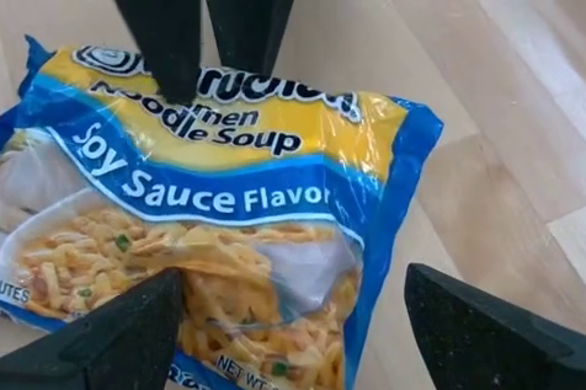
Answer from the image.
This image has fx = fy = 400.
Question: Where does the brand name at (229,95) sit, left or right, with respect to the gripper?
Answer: Left, I think.

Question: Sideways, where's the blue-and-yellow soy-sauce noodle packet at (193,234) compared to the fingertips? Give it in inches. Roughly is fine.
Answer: For the blue-and-yellow soy-sauce noodle packet at (193,234): 1 in left.

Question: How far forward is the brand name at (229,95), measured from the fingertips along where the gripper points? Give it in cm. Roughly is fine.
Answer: About 4 cm, forward only.

